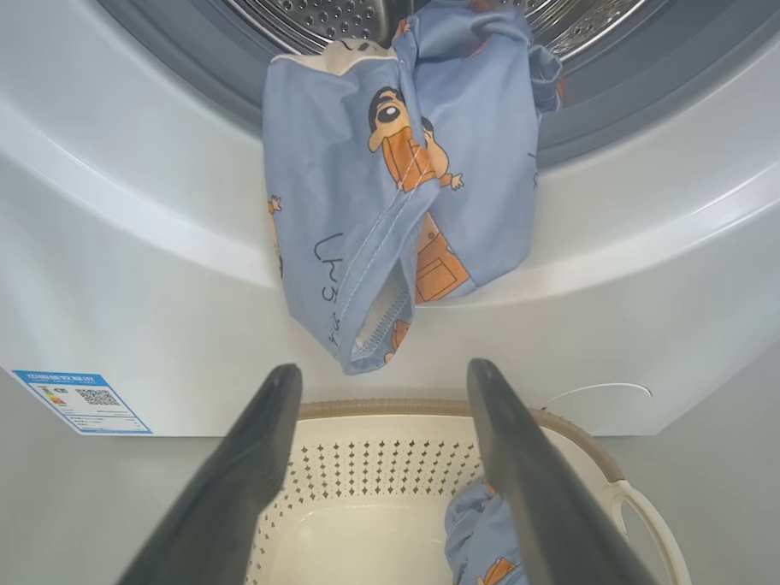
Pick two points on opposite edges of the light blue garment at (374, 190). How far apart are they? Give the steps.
Physical size ≈ 12.0 cm
Edge pixels: (268, 211), (535, 159)
Apparent size = √((535 - 268)² + (211 - 159)²) = 272 px
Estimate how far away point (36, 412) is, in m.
0.431
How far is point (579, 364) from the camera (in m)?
0.314
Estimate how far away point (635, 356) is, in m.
0.304
